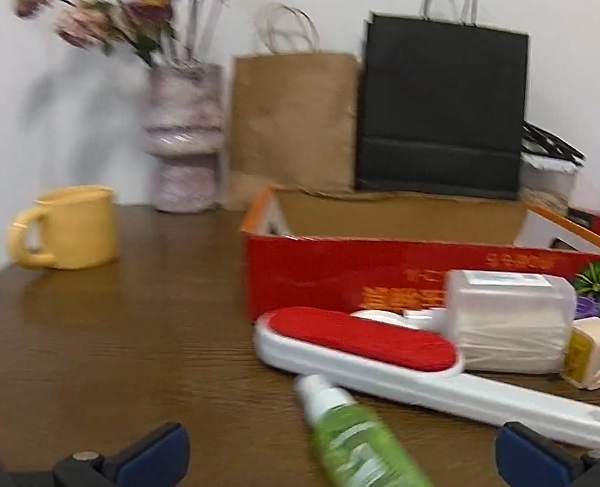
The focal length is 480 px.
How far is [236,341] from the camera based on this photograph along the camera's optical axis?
1.107 ft

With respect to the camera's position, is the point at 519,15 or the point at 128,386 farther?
the point at 519,15

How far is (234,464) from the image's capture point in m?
0.214

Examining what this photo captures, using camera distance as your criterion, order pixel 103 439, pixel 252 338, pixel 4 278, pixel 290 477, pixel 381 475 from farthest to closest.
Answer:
pixel 4 278
pixel 252 338
pixel 103 439
pixel 290 477
pixel 381 475

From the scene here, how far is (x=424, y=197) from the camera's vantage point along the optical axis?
1.832ft

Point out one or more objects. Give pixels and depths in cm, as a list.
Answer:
- green spray bottle (378, 477): 16.7 cm
- red open cardboard box (411, 278): 34.7 cm
- yellow mug (66, 226): 47.2 cm

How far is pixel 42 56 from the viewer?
812 mm

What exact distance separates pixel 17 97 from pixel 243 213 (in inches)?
22.56

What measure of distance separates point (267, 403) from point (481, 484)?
0.128 metres

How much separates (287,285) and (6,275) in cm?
34.6

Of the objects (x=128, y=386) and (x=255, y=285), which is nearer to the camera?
(x=128, y=386)

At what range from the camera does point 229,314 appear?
0.380 meters

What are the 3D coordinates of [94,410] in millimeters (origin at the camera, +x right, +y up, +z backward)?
(-122, -93, -250)

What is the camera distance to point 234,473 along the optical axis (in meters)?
0.207

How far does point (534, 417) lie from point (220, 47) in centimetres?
76.6

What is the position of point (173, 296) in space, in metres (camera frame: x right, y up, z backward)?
(-0.113, -0.045, -0.415)

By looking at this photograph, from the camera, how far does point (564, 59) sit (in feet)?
2.403

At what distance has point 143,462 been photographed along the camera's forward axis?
0.107m
